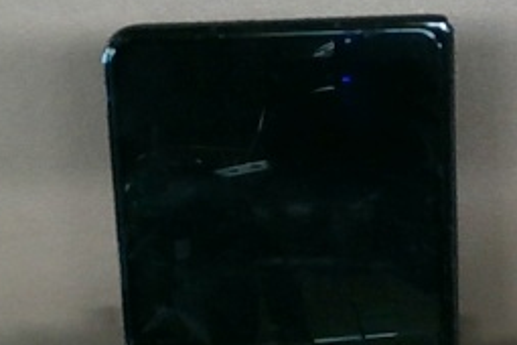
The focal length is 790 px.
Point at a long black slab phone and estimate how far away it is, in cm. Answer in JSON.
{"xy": [284, 285], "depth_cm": 16.0}
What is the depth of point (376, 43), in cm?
15.2
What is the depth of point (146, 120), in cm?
15.6
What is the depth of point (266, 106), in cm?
15.5
